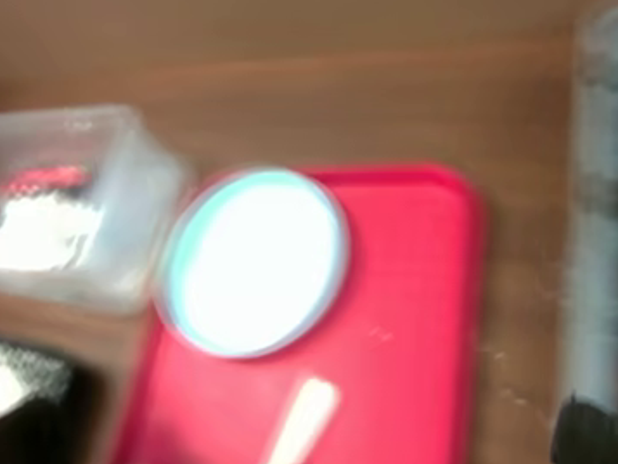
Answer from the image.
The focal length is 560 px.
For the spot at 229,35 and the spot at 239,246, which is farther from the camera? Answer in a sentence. Between the spot at 229,35 and the spot at 239,246, the object deeper in the scene is the spot at 229,35.
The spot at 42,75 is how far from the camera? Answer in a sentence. The estimated depth of the spot at 42,75 from the camera is 83.1 cm.
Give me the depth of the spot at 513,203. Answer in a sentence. In camera coordinates, the spot at 513,203 has a depth of 46.5 cm.
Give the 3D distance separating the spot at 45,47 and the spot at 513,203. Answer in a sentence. From the spot at 45,47 to the spot at 513,203 it is 64.6 cm.
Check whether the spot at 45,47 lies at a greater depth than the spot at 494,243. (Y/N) Y
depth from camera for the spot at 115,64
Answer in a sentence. The spot at 115,64 sits 75.6 cm from the camera.
